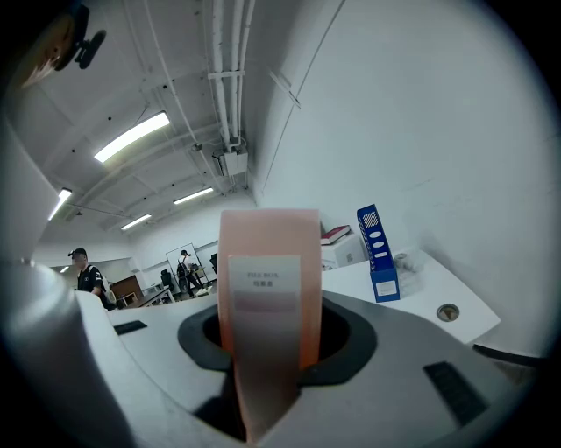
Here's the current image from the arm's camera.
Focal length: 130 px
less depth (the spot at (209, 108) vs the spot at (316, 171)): the spot at (316, 171)
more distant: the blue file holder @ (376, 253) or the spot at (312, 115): the spot at (312, 115)
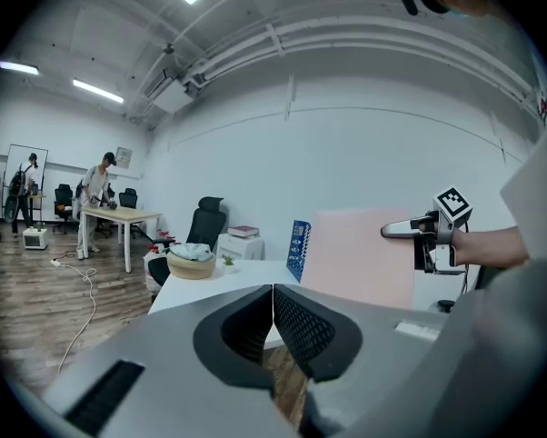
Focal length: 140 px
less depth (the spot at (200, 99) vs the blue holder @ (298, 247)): the blue holder @ (298, 247)
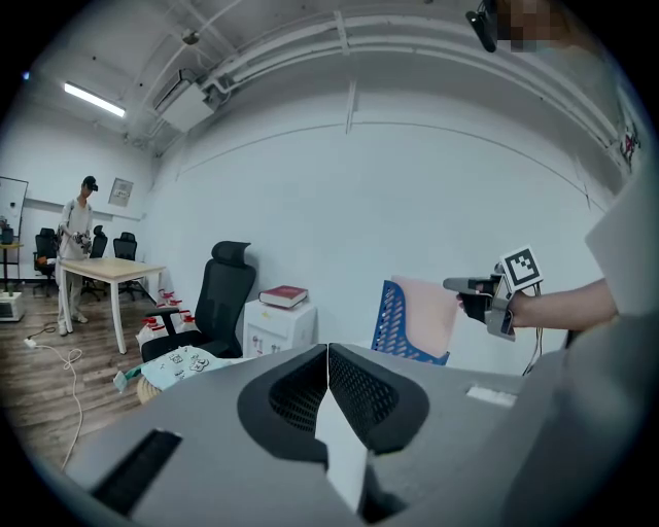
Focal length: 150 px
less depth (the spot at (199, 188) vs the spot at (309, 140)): the spot at (309, 140)
